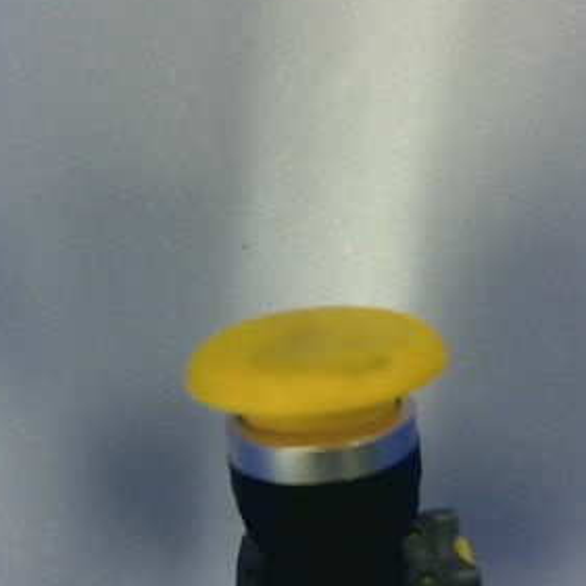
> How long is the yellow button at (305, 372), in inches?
About 1.5 inches
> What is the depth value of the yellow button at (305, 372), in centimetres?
About 14.5 centimetres
